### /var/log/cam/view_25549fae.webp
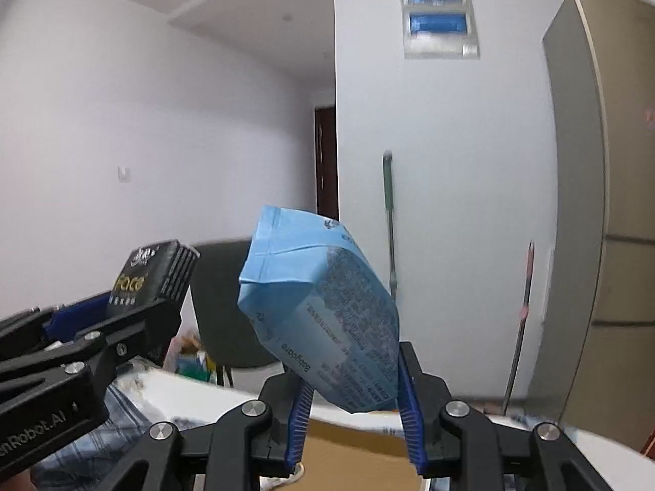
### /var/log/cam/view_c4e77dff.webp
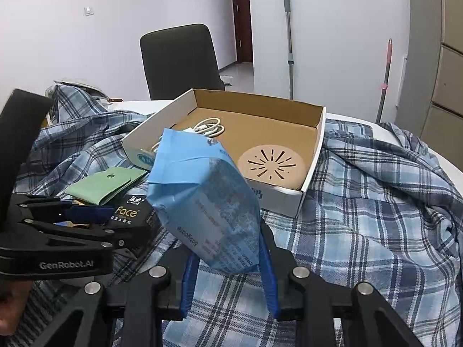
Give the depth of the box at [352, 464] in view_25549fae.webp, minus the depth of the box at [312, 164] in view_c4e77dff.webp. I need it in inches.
5.1 inches
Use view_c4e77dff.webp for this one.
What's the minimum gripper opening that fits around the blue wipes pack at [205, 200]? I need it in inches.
1.5 inches
